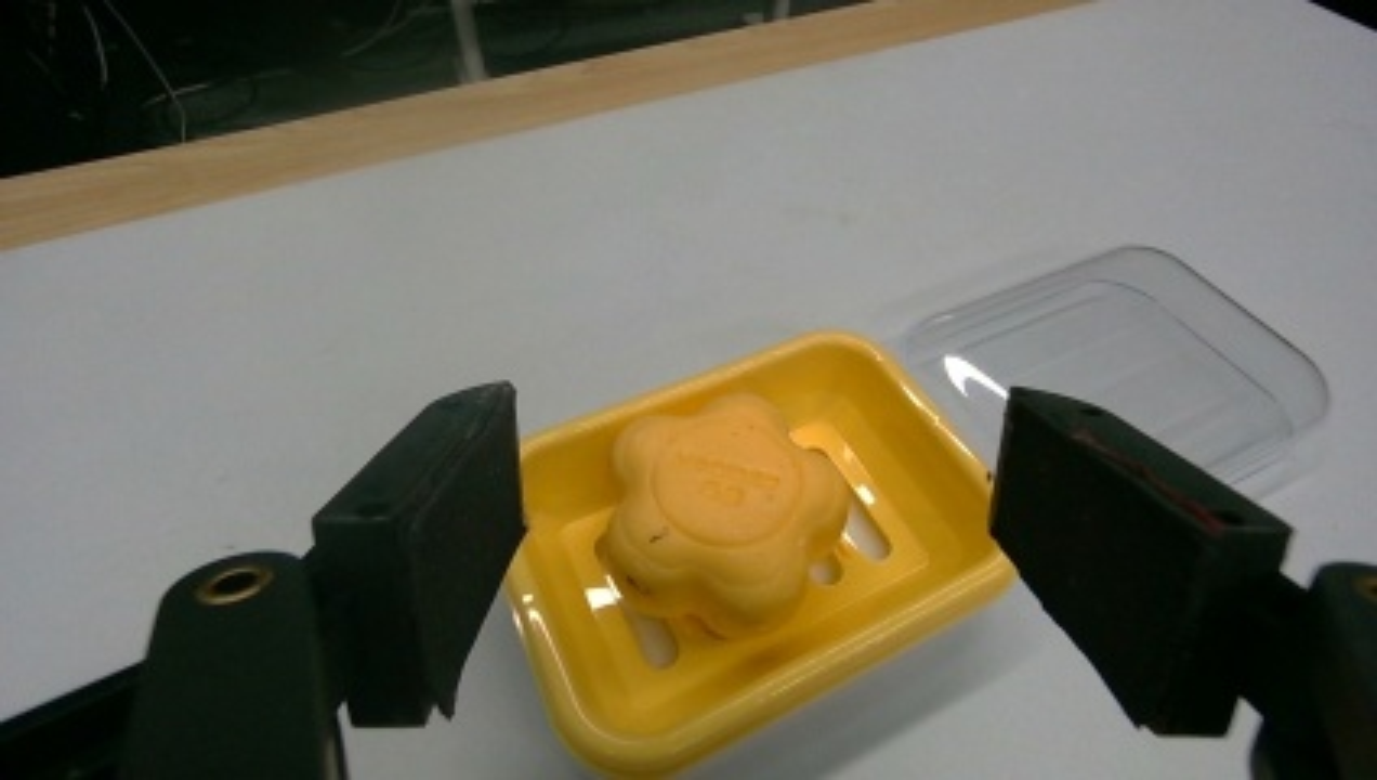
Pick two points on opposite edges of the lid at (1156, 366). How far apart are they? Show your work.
Physical span ≈ 16.3 cm
Edge pixels: (895, 337), (1327, 386)
Apparent span = √((1327 - 895)² + (386 - 337)²) = 435 px
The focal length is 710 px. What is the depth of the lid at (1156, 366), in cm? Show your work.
Depth = focal length · physical span / apparent span = 710 · 16.3 / 435 = 26.6 cm
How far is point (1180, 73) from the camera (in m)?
0.41
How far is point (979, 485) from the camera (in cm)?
19.1
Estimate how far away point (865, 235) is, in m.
0.31
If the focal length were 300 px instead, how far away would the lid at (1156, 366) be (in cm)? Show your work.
Depth = focal length · physical span / apparent span = 300 · 16.3 / 435 = 11.2 cm
